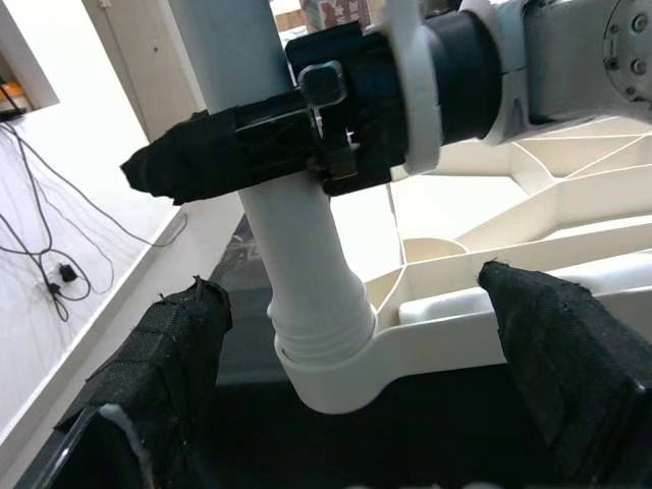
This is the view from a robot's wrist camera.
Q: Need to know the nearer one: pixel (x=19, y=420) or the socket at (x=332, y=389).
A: the socket at (x=332, y=389)
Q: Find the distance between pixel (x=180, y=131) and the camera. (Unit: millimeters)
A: approximately 133 mm
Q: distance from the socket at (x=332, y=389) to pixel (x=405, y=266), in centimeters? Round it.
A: approximately 8 cm
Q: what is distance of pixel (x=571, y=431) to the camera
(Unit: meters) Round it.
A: approximately 0.07 m
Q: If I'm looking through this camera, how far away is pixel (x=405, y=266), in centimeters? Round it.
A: approximately 24 cm
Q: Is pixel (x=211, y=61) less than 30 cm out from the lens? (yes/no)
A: yes
